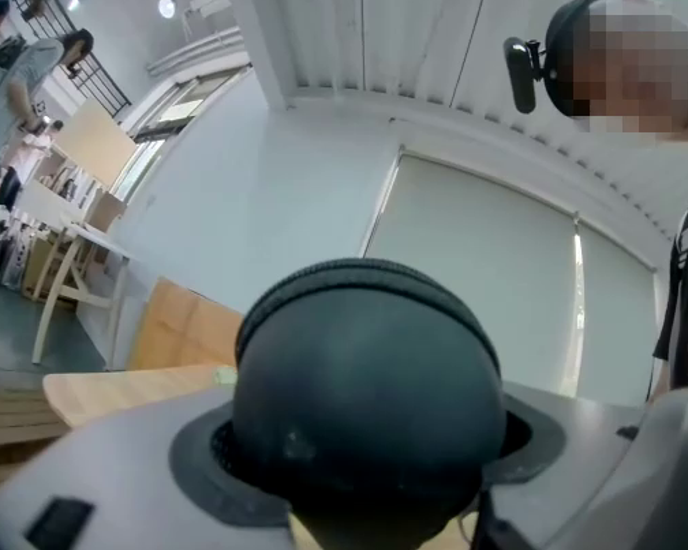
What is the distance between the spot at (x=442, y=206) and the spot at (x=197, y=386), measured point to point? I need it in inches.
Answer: 64.9
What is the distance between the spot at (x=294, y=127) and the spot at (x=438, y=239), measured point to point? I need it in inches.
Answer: 56.5
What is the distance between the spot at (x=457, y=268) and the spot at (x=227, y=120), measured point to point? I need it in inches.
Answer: 96.4
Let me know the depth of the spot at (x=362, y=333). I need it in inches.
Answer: 2.9
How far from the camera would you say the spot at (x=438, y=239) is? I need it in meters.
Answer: 1.228
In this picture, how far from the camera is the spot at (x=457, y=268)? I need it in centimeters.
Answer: 115.2
